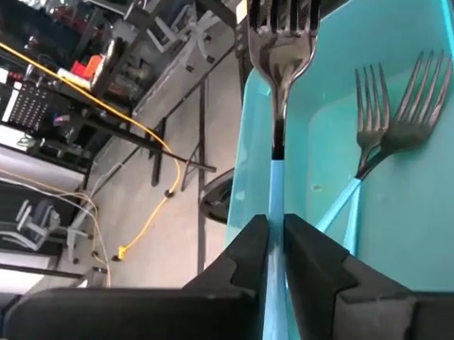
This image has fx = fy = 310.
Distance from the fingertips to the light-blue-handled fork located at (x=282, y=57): 5.8 cm.
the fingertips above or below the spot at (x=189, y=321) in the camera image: Above.
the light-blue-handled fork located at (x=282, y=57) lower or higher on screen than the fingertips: Higher.
